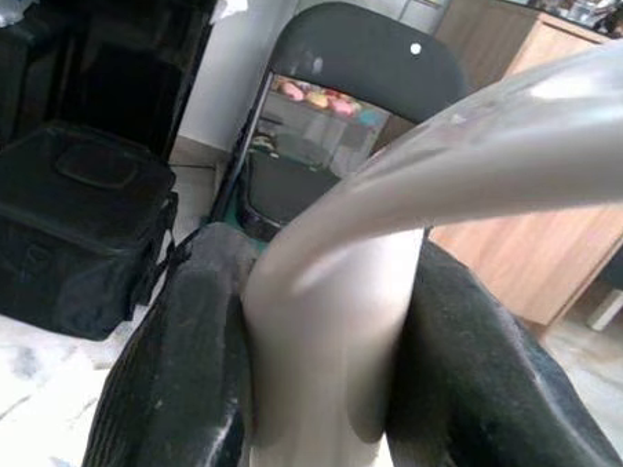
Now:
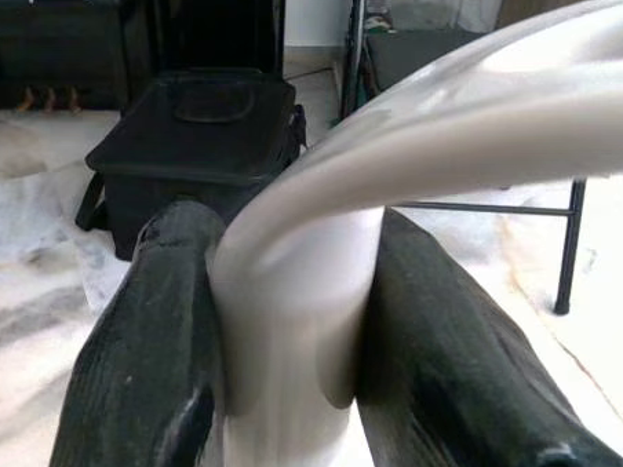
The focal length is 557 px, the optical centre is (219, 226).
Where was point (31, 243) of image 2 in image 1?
out of view
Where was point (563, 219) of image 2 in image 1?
hidden
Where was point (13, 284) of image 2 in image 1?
out of view
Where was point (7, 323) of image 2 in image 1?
out of view
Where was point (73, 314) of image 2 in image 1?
out of view
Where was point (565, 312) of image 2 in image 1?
hidden
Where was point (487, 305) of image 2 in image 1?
on the gripper
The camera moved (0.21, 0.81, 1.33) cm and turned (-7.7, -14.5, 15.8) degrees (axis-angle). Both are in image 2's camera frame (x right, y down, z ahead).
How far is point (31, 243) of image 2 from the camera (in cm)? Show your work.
Same point in image 1: out of view, so can't triangulate
Depth by eye: about 116.0 cm
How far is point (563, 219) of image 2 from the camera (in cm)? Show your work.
Same point in image 1: hidden, so can't triangulate
Depth by eye: about 116.6 cm
